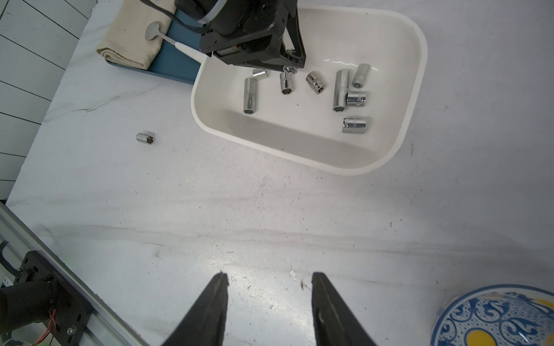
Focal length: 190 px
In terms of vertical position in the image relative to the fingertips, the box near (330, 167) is further up.
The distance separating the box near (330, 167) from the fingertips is 123 millimetres.
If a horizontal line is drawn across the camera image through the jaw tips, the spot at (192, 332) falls below it.
